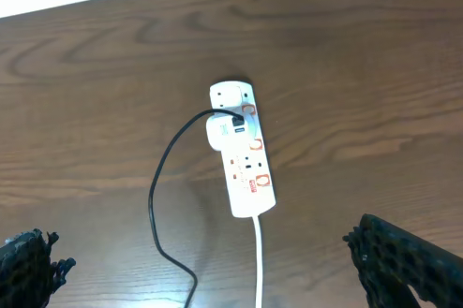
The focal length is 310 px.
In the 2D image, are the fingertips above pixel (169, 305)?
Yes.
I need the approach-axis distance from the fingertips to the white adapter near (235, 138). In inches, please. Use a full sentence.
The axial distance from the jaws to the white adapter near (235, 138) is 12.5 inches.
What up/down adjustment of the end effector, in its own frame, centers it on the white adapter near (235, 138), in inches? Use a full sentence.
The TCP, moving up or down in the gripper's own frame to center on the white adapter near (235, 138), needs to go 4.2 inches down.
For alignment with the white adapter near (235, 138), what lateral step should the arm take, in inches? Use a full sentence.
Compared with the fingertips, the white adapter near (235, 138) sits off to the side by 2.3 inches to the right.
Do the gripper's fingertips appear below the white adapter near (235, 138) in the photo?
Yes.
